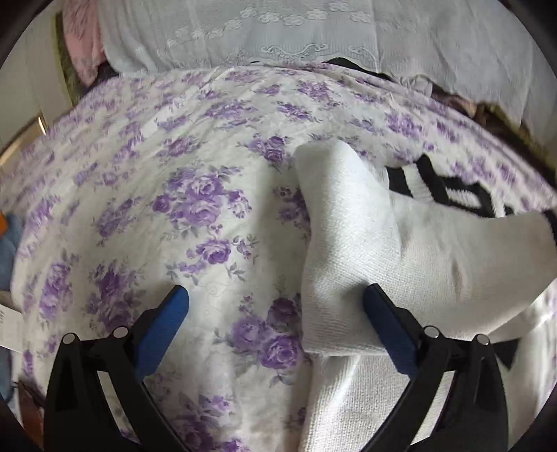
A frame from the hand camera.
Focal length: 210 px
Operator: Estimate the distance from the camera to the point at (204, 229).
Robot: 13.7 centimeters.
Operator: Please give distance of the point at (107, 225) from the point at (234, 360).
Robot: Around 14.3 centimeters.
Operator: The point at (258, 159) — depth?
Robot: The camera is 18.8 centimeters from the point at (258, 159).
